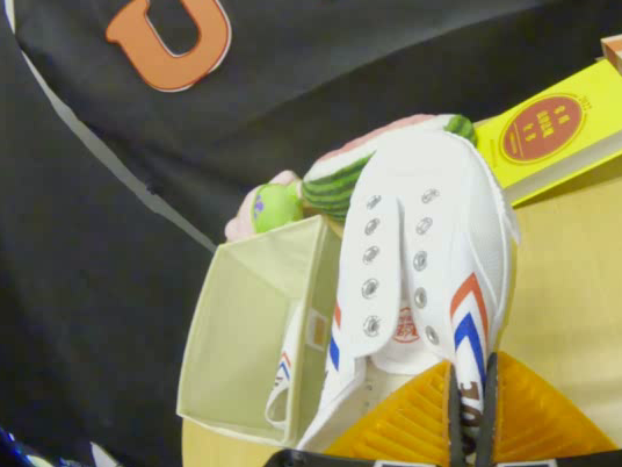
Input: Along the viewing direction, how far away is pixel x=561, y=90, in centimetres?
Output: 41.6 centimetres.
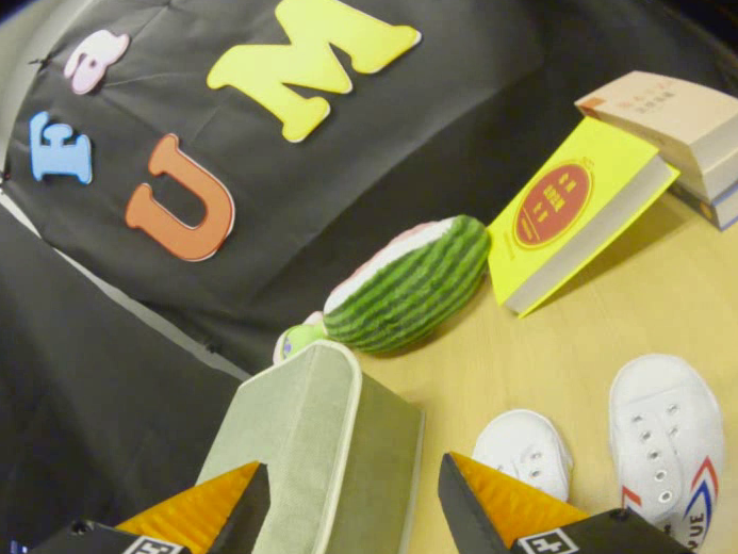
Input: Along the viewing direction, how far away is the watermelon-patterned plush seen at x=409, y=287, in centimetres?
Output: 43.7 centimetres.
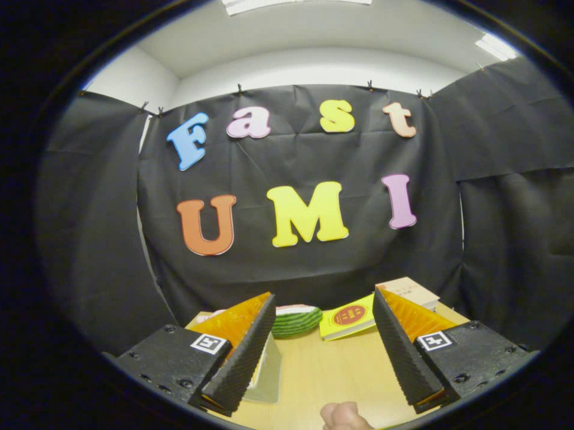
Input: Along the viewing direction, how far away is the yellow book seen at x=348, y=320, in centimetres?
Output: 57.4 centimetres.
